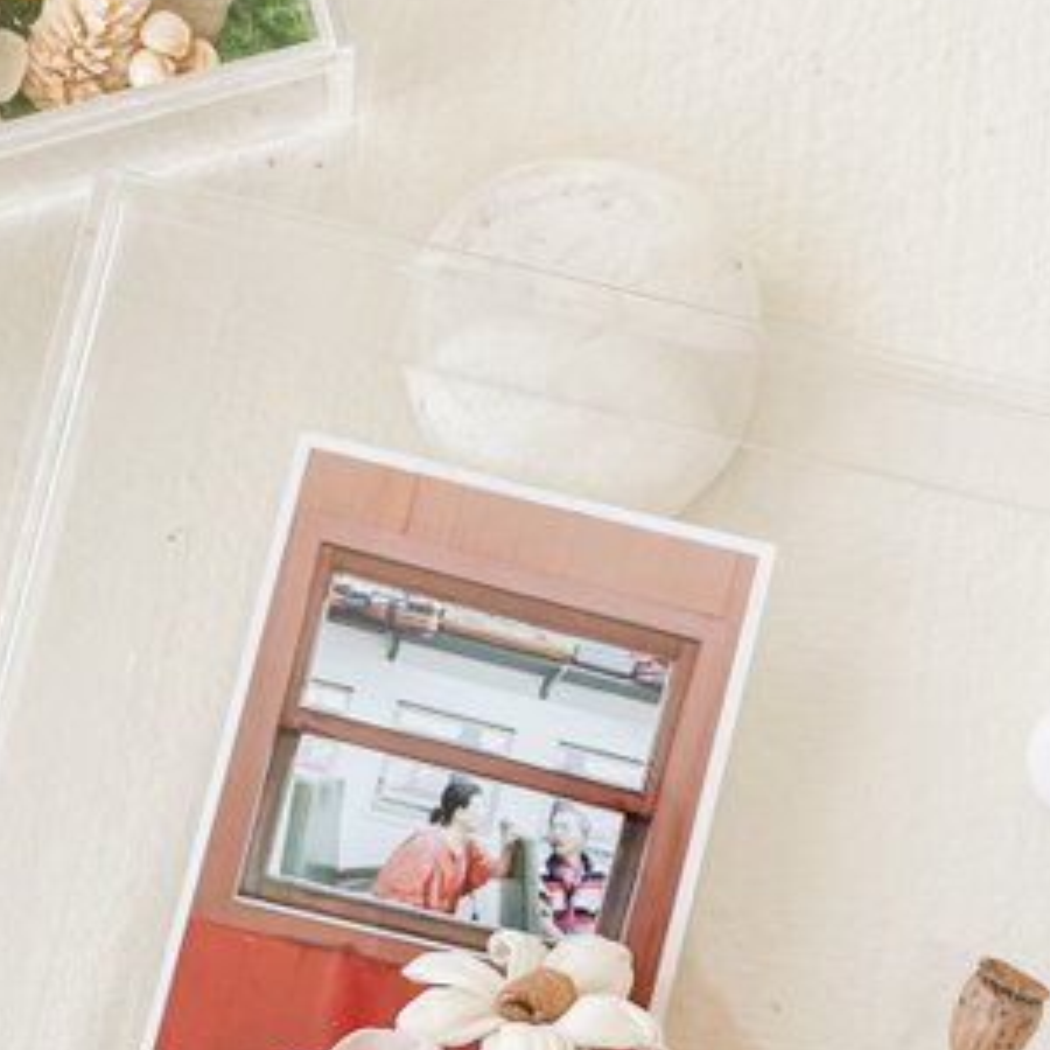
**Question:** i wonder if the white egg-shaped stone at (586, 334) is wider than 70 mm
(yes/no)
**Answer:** No

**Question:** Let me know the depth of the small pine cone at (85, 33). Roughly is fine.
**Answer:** 464 mm

